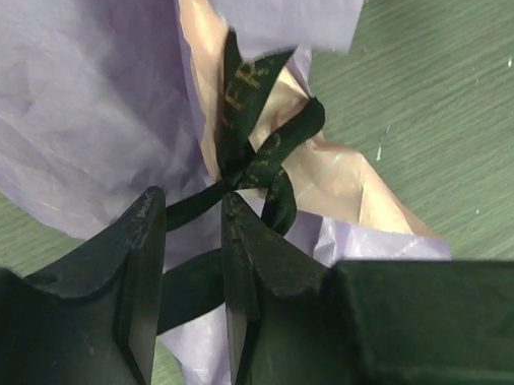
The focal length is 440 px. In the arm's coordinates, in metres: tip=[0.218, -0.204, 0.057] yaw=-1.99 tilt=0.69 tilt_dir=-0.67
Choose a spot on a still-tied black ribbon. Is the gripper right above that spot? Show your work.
Still-tied black ribbon: pixel (250, 169)
Going straight down, the gripper lands at: (179, 178)
Offset right in the picture ≈ 0.018 m
Offset up in the picture ≈ 0.012 m
Picture right, in the arm's axes = (cos(yaw), sin(yaw)) = (cos(-1.99), sin(-1.99)) = (-0.407, -0.913)
Picture up, in the arm's axes = (-sin(yaw), cos(yaw)) = (0.913, -0.407)
Move = offset right × picture right + offset up × picture up = 0.018 × (-0.407, -0.913) + 0.012 × (0.913, -0.407) = (0.004, -0.021) m
Goal = tip + move = (0.218, -0.204) + (0.004, -0.021) = (0.222, -0.225) m
Length of the move = √(0.004² + (-0.021)²) = 0.021 m
Lined up (within 0.02 m)? 0.021 ≥ 0.02, so no
